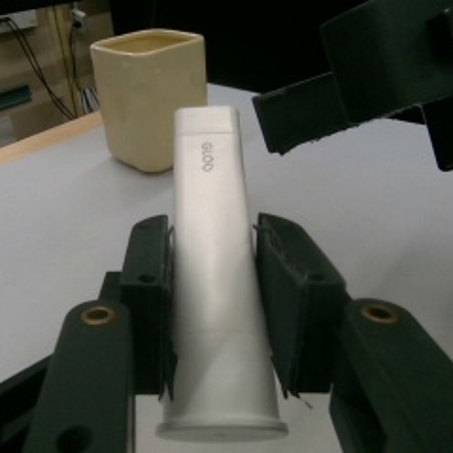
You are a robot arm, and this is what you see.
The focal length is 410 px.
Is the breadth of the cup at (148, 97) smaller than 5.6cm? no
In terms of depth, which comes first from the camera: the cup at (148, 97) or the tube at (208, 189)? the tube
